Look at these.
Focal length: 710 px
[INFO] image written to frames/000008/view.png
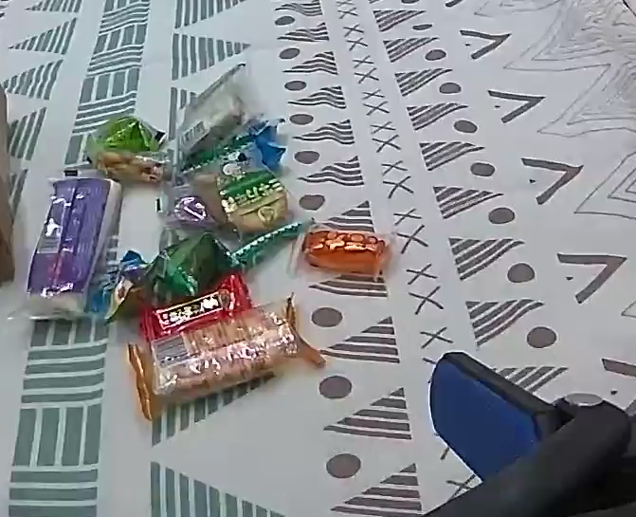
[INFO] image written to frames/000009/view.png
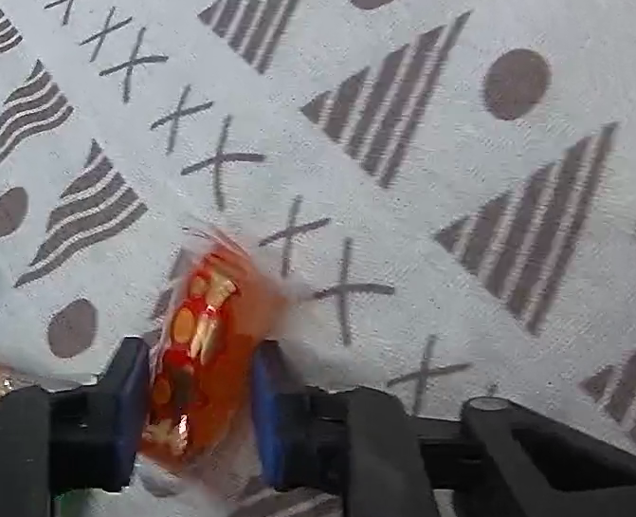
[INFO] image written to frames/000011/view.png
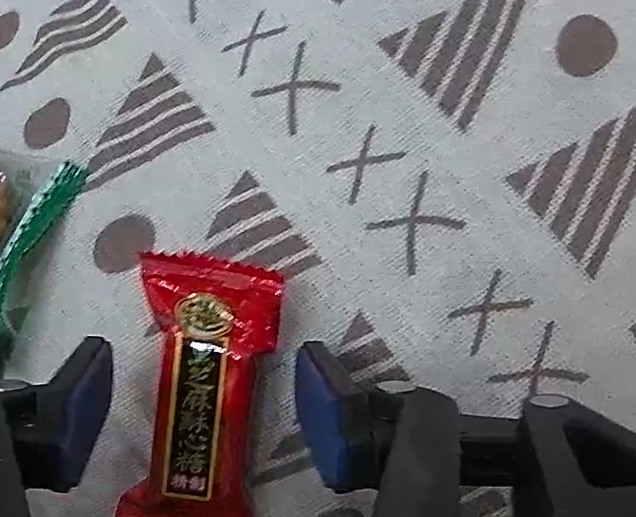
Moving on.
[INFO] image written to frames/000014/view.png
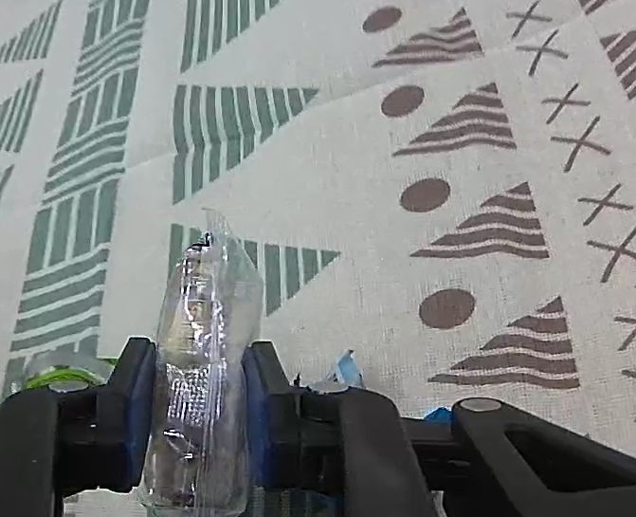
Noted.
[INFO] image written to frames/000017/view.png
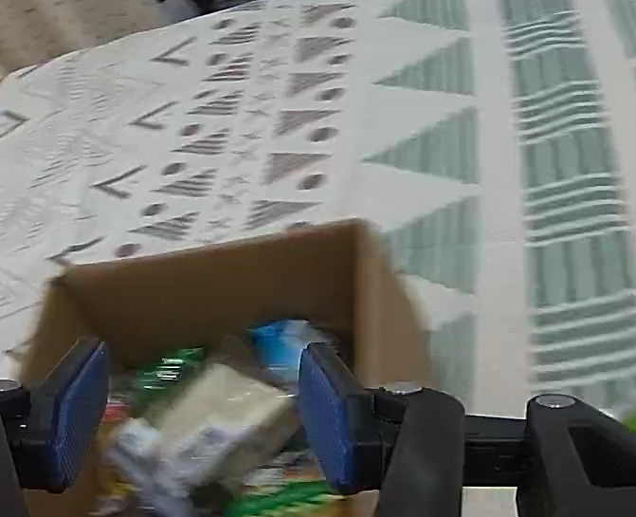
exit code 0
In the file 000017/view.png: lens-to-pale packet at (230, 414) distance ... 27 centimetres
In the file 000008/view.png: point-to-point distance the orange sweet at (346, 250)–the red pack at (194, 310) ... 10 centimetres
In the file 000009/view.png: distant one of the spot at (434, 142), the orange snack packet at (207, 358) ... The spot at (434, 142)
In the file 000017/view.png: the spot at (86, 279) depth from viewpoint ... 30 centimetres
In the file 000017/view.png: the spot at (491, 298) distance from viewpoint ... 34 centimetres
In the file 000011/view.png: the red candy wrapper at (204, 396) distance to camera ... 13 centimetres
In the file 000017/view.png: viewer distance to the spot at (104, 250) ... 46 centimetres
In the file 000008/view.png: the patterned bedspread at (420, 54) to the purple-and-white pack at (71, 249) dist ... 32 centimetres
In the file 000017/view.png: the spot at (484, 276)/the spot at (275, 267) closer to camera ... The spot at (275, 267)
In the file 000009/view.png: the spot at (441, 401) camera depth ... 15 centimetres
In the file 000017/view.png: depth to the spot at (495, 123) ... 42 centimetres
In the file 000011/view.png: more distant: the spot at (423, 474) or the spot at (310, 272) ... The spot at (310, 272)
